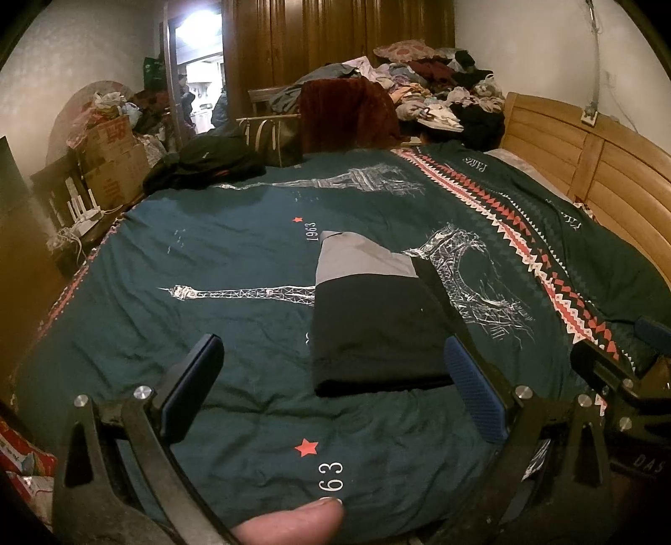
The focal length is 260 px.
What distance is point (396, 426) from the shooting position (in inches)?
11.16

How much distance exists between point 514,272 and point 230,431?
64.3cm

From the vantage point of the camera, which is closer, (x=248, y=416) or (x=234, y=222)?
(x=248, y=416)

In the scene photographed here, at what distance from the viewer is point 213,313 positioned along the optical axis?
1.439 feet

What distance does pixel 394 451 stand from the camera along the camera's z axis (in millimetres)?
257

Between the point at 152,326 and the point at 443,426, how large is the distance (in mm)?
509

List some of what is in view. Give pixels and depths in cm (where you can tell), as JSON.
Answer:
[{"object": "wooden headboard", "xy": [587, 168]}, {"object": "dark green bedspread", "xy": [210, 260], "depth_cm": 55.9}, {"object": "dark jacket", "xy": [206, 164], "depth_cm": 89.7}]

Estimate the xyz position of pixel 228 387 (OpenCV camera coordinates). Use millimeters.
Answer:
(-148, 174, 320)

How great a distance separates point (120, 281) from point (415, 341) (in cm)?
65.4

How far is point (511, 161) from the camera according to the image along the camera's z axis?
3.199 ft

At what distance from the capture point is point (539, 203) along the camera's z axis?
608 millimetres

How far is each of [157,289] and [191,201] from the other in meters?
0.462

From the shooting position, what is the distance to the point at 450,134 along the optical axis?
1.260 meters

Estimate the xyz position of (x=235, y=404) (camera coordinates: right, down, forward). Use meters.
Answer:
(-0.135, 0.193, 0.306)

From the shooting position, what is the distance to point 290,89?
4.627 feet

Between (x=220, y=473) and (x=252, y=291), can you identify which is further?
(x=252, y=291)

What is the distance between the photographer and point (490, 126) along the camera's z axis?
3.673ft

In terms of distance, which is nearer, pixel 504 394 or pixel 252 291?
pixel 504 394
